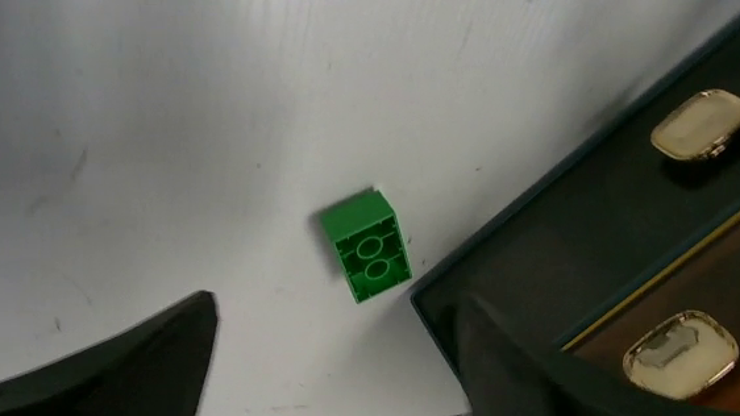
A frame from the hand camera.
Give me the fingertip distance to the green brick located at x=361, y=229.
84 millimeters in a straight line.
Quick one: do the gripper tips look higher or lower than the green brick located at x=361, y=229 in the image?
In the image, the gripper tips appear lower than the green brick located at x=361, y=229.
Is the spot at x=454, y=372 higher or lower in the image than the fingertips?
In the image, the spot at x=454, y=372 appears lower than the fingertips.
